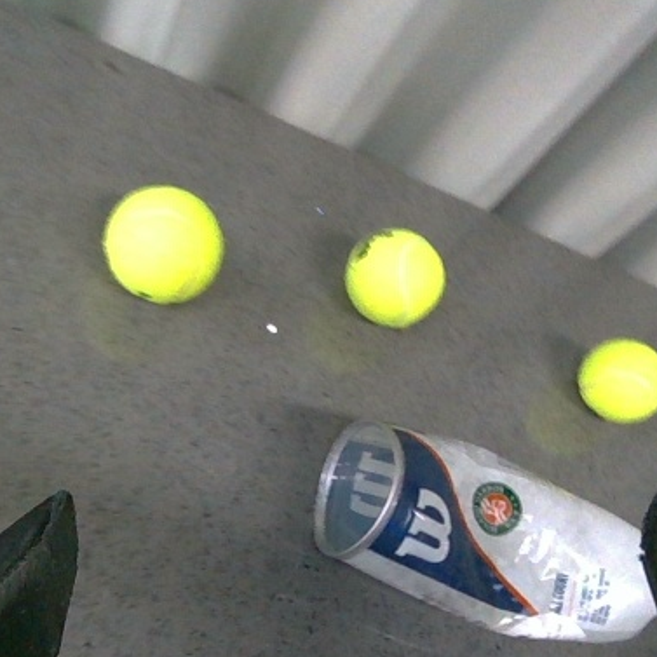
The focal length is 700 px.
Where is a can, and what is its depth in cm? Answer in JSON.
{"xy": [427, 514], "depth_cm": 33.9}
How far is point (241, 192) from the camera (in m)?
0.523
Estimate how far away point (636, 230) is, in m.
0.714
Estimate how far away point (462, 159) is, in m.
0.639
